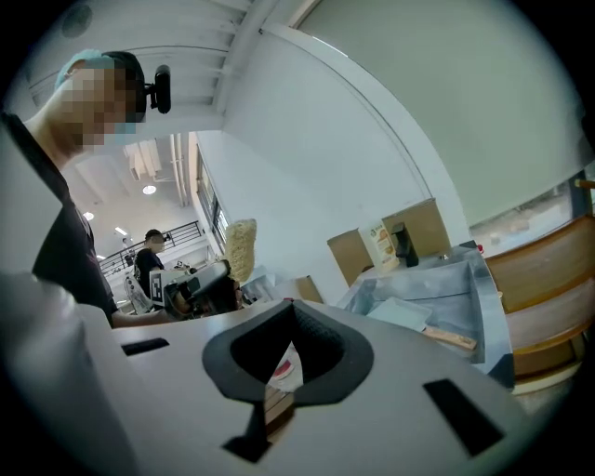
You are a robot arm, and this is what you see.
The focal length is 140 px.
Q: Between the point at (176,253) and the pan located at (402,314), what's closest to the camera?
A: The pan located at (402,314).
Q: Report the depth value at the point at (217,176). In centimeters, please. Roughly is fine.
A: 204 cm.
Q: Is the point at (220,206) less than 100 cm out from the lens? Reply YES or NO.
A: NO.
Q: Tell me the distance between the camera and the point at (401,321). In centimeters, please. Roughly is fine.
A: 38 cm.
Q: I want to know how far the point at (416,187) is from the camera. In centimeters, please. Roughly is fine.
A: 45 cm.
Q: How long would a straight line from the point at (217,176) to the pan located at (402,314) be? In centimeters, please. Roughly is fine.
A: 267 cm.
